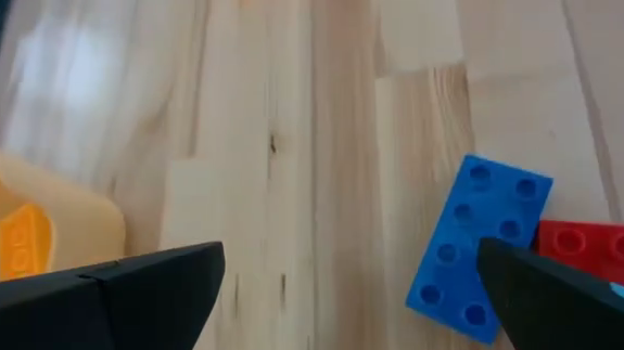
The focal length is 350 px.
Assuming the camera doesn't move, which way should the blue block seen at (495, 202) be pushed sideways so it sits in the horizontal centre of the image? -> Left
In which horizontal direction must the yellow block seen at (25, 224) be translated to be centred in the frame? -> Right
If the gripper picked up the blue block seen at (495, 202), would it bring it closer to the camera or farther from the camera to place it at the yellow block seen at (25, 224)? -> Farther
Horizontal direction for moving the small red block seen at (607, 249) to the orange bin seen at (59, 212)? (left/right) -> Left
